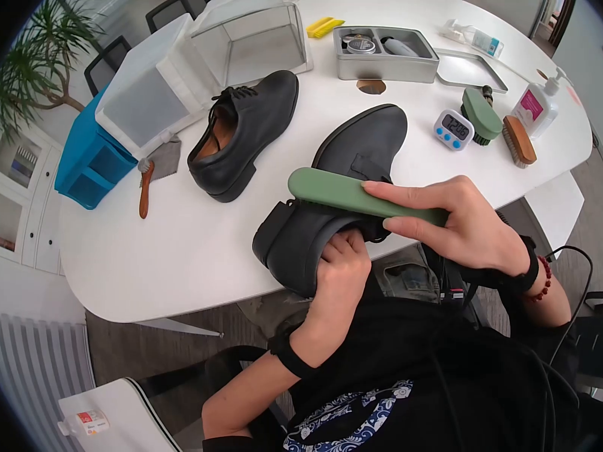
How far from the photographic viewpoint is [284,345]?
24.0cm

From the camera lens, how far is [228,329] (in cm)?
104.9

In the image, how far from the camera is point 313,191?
0.717 feet

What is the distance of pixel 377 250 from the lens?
1.000ft

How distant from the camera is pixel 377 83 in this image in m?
0.403

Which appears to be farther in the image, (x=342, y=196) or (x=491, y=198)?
(x=491, y=198)

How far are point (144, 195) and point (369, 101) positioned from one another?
0.504m

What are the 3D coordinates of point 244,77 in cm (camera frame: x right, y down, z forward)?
(-14.6, -36.6, 47.5)

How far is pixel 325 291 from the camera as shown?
0.235m

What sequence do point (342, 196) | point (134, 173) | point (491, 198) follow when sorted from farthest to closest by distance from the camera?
1. point (134, 173)
2. point (491, 198)
3. point (342, 196)

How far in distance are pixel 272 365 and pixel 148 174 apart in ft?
1.525

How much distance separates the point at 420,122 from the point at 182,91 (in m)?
0.462

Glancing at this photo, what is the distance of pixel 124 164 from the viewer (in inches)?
17.33

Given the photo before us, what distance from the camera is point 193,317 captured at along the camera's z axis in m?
1.059

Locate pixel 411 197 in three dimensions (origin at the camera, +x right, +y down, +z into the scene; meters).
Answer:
(0.094, -0.025, 0.182)

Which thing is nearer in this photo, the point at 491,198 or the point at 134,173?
the point at 491,198

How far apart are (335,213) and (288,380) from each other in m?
0.206

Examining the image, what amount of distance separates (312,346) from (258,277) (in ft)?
0.435

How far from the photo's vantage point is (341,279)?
236 millimetres

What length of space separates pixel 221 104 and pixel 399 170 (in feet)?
0.970

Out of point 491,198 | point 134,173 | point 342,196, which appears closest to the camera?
point 342,196

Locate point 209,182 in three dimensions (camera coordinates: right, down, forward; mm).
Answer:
(-137, -65, 323)
